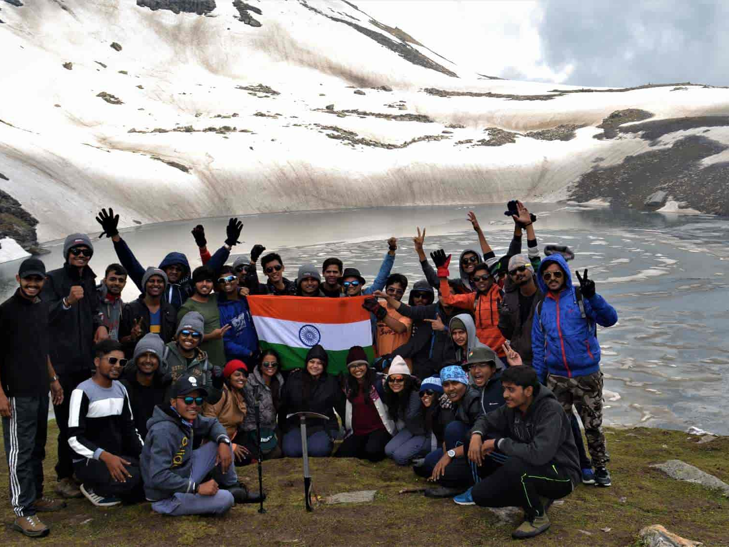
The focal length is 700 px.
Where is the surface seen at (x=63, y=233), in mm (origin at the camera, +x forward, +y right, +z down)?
(32872, -13712, -1819)

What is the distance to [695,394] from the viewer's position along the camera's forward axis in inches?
386

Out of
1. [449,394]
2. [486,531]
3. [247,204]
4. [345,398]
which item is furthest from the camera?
[247,204]

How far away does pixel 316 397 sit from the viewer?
6.88 meters

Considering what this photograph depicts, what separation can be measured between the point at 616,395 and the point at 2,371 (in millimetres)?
7881

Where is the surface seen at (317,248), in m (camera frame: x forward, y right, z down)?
(27.40, -1.82, -0.96)

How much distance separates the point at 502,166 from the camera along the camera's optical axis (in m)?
55.6

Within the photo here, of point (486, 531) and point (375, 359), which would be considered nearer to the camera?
point (486, 531)

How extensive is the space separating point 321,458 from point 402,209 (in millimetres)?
43083

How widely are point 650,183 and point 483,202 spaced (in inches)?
491

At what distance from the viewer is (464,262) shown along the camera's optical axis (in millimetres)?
8295

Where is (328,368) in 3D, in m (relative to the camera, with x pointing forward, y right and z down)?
(7.81, -0.40, 1.05)

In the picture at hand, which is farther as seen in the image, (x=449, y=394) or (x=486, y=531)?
(x=449, y=394)

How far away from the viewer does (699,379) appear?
10.5 meters

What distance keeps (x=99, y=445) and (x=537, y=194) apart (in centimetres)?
5059

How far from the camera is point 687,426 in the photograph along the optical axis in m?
8.55

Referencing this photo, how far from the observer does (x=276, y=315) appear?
7988 mm

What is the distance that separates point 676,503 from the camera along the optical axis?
5249mm

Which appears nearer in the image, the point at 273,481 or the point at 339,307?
the point at 273,481

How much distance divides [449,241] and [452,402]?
22.6m

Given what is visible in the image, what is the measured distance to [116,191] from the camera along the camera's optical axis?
42.7m

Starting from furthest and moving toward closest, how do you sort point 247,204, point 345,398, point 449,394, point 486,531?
point 247,204
point 345,398
point 449,394
point 486,531

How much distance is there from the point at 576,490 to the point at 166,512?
3.20 metres
